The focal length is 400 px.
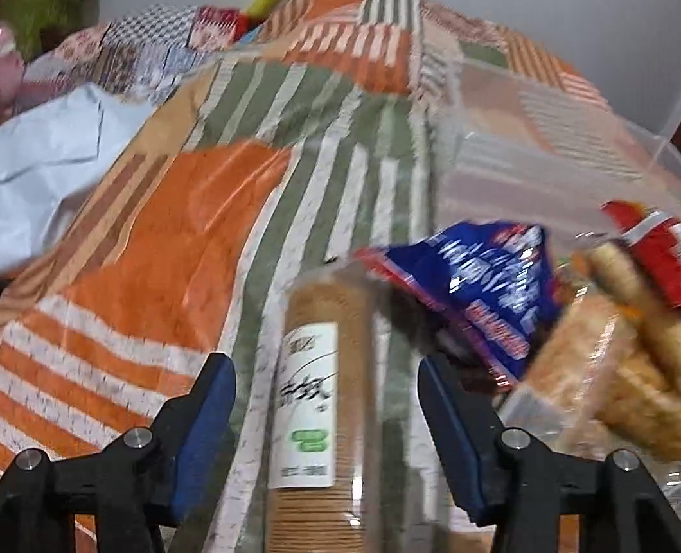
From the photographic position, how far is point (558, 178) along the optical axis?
0.195m

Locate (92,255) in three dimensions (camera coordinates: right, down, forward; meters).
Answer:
(-0.166, -0.013, 0.228)

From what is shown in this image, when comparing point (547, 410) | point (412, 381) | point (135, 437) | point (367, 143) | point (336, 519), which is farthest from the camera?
point (367, 143)

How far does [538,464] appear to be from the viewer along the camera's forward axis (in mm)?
66

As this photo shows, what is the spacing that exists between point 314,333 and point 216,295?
6.6 centimetres

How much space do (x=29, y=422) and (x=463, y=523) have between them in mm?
191

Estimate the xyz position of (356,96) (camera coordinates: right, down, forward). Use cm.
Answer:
(1.5, -15.8, 32.1)

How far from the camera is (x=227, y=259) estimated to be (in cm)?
19.2

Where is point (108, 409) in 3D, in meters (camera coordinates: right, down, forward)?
(-0.102, 0.060, 0.146)

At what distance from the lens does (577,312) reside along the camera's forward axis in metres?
0.140

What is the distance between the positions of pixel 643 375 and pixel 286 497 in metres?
0.161

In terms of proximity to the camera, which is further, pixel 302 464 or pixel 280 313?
pixel 280 313

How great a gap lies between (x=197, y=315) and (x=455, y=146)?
161 millimetres

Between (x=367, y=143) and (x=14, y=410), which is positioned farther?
(x=367, y=143)

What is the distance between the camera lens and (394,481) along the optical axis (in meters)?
0.133

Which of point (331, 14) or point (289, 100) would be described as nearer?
point (289, 100)

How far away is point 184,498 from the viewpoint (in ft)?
0.218

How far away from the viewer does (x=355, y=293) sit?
0.158 m

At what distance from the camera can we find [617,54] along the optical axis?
1346 millimetres

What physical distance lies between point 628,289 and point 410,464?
13.9 centimetres

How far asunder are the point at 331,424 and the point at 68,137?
0.564 metres

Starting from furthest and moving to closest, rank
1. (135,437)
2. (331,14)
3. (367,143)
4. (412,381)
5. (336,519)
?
(331,14) > (367,143) > (412,381) > (336,519) > (135,437)

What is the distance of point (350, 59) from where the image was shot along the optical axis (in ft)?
1.509
